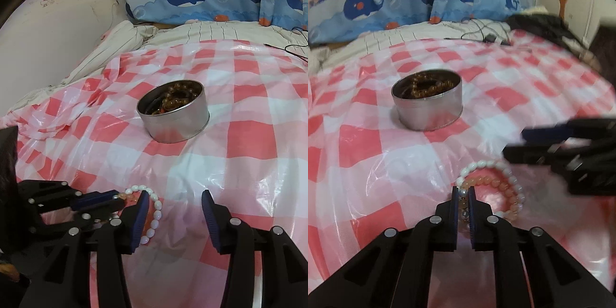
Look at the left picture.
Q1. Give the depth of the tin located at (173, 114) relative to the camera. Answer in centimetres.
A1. 16.0

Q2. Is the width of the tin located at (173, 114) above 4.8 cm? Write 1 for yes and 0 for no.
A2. 1

